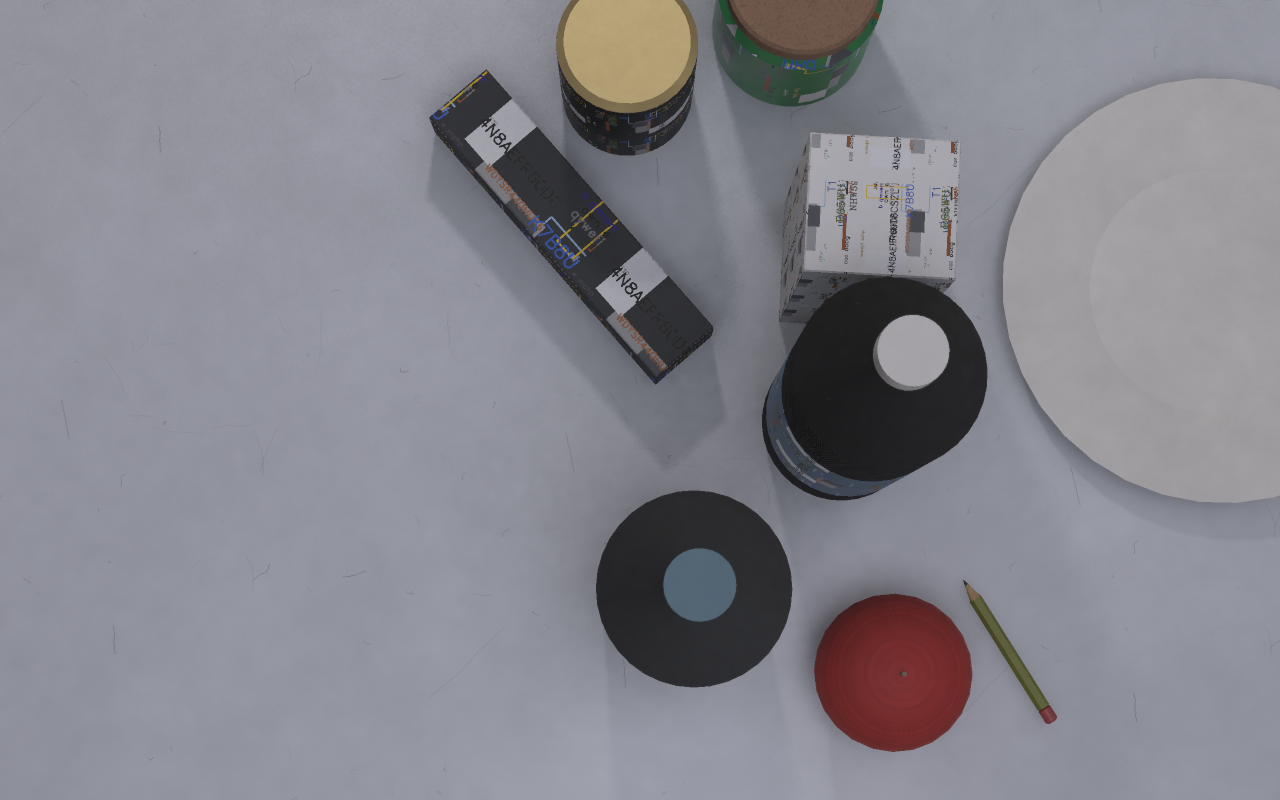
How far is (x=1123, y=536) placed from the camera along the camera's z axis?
1199mm

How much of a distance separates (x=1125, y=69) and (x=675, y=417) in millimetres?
325

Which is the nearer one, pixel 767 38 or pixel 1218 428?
pixel 767 38

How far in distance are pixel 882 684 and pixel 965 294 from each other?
236 millimetres

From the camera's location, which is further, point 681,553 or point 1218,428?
point 1218,428

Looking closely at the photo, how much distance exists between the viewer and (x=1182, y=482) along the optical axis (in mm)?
1189

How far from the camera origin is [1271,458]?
46.94 inches

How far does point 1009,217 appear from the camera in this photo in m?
1.218

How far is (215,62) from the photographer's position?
122.5 cm

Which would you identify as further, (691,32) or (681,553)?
(691,32)

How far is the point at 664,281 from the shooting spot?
1174 millimetres

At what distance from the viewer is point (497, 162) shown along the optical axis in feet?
3.873

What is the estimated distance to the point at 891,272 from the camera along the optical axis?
1038 mm

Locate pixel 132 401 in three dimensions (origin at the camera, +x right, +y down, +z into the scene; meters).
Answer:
(-0.284, 0.001, 1.204)

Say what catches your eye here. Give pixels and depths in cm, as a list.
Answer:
- pencil (1010, 655): 118.5 cm

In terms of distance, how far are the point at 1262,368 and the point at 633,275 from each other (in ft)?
1.172

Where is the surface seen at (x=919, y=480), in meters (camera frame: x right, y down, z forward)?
(0.156, 0.045, 1.202)

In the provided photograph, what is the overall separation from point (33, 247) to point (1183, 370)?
0.650 meters
